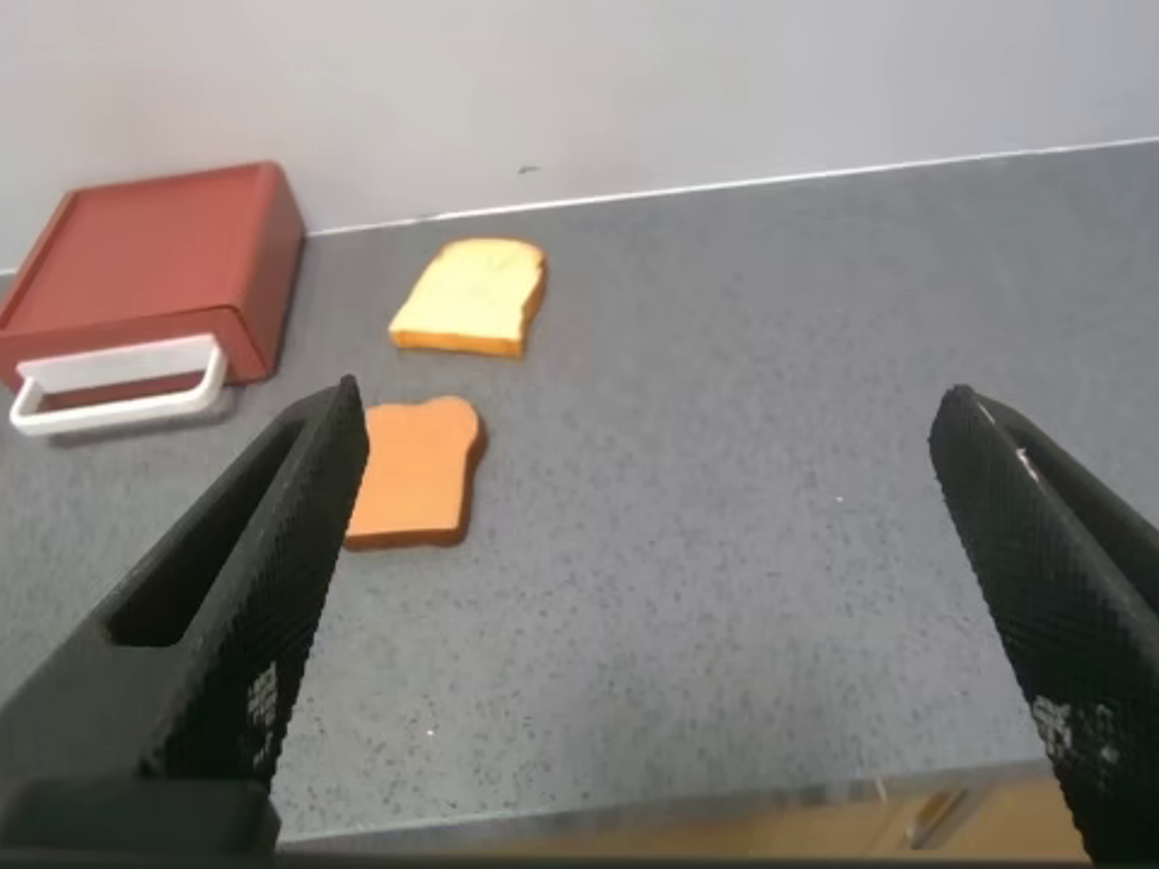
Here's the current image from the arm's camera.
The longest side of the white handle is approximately 0.16 metres.
